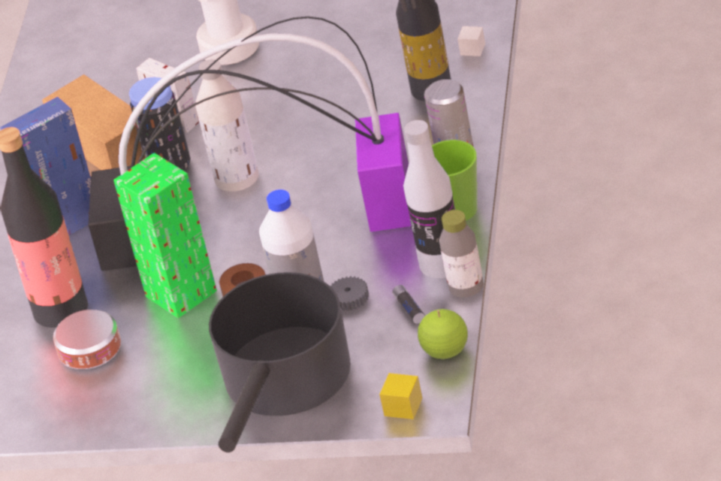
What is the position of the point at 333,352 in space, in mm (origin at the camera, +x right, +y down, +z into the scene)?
(-35, 141, 3878)

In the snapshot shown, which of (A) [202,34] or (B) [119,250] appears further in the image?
(A) [202,34]

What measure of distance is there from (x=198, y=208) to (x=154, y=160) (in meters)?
0.251

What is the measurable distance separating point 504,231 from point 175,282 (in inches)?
47.39

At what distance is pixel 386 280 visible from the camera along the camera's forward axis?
13.334 feet

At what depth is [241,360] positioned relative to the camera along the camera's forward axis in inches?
151.48

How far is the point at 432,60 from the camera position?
4.297m

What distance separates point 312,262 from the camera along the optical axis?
4004mm

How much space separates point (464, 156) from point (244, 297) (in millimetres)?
376

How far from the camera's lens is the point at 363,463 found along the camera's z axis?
188.06 inches

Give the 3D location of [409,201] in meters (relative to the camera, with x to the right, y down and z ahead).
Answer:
(0.064, -0.051, 3.981)

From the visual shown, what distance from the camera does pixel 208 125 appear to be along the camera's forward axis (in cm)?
419.0

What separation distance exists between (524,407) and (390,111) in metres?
0.684

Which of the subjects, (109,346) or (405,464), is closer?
(109,346)

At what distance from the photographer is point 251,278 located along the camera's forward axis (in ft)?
13.455

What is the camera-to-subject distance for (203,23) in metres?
4.511

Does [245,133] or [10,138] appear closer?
[10,138]
